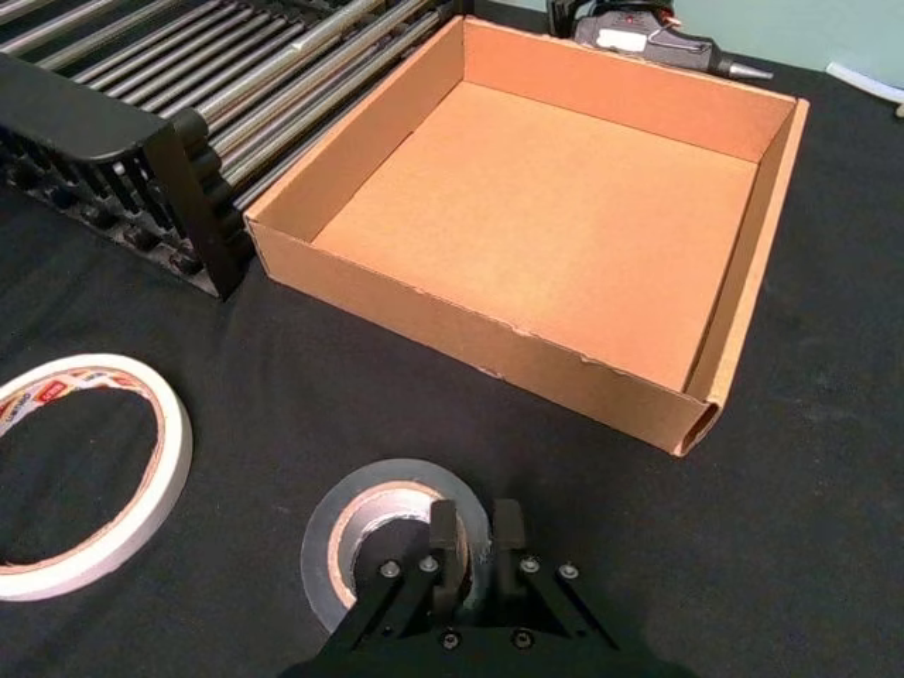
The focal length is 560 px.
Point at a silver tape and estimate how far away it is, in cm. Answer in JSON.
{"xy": [366, 530], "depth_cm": 19.0}
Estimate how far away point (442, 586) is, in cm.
15.0
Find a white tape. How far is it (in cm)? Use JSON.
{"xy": [100, 465], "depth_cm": 21.3}
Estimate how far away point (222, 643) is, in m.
0.177
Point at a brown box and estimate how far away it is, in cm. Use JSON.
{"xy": [466, 348], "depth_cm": 22.8}
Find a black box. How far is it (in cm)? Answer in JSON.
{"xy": [85, 127], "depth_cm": 19.2}
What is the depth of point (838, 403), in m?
0.223
